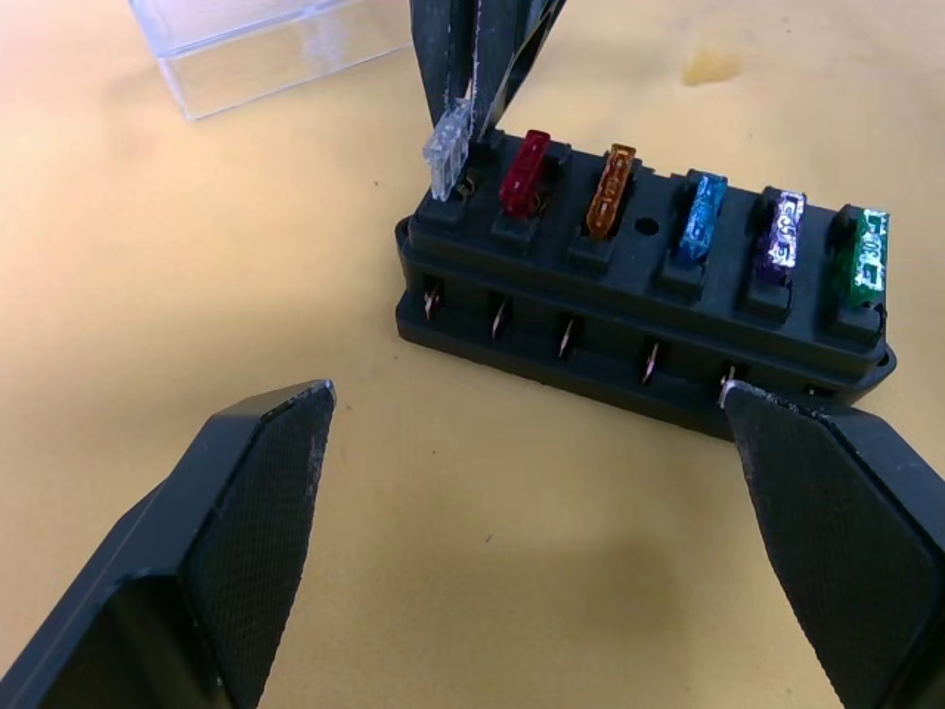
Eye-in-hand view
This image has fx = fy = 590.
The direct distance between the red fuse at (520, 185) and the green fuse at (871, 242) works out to 3 inches.
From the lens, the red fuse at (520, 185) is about 5 inches away.
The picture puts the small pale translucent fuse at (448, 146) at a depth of 4 inches.
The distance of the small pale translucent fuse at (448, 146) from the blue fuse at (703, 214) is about 2 inches.
